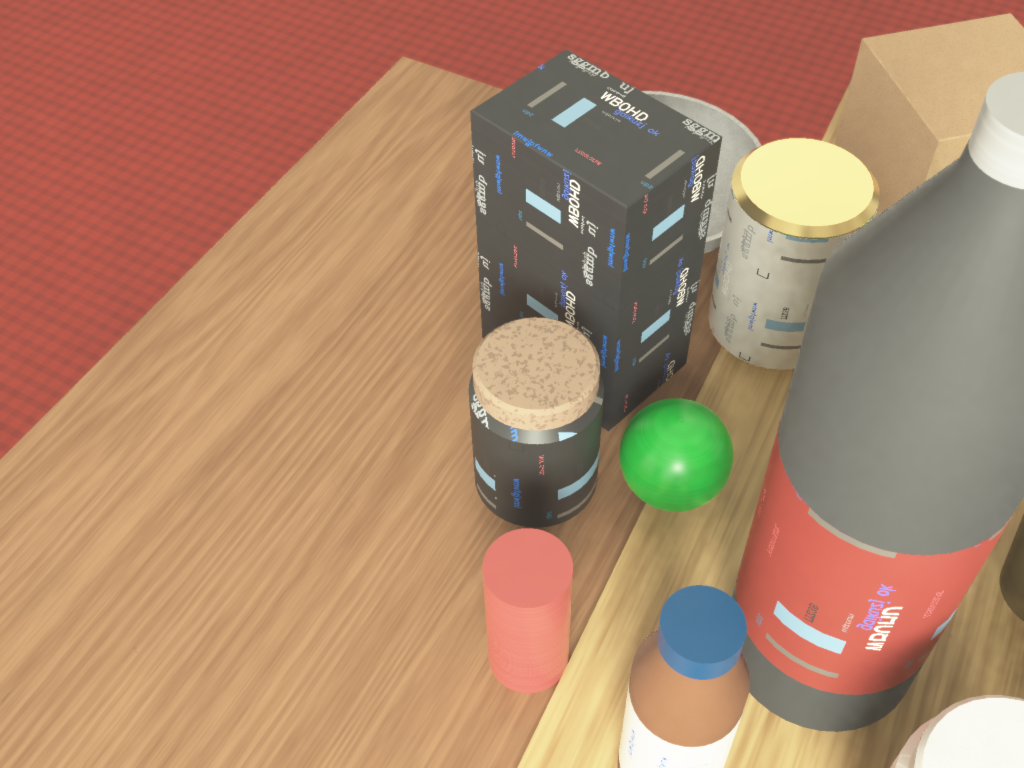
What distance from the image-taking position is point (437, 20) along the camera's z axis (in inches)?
97.20

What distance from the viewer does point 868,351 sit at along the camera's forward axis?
1.143 ft

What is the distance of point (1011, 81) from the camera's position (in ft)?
1.023

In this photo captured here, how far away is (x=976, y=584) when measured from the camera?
565mm

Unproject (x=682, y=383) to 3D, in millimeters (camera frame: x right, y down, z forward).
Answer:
(95, 0, 650)

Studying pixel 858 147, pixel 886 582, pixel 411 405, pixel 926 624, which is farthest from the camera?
pixel 858 147

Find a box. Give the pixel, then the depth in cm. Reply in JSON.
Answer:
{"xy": [594, 218], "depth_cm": 52.4}

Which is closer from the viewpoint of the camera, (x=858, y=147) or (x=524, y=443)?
(x=524, y=443)

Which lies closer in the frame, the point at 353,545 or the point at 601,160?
the point at 601,160

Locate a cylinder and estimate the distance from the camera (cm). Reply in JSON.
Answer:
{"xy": [528, 608], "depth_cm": 47.3}

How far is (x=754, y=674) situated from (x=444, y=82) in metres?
0.486

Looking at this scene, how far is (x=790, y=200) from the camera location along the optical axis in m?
0.577

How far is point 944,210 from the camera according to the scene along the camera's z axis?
1.074ft

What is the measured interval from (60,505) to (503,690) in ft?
0.832

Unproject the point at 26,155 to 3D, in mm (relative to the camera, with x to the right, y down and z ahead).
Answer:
(-925, -435, 2214)

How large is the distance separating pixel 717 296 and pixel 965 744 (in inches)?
11.78

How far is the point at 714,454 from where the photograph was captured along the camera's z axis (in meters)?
0.558

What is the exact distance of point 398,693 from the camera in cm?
53.8

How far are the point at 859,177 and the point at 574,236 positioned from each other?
0.515 feet
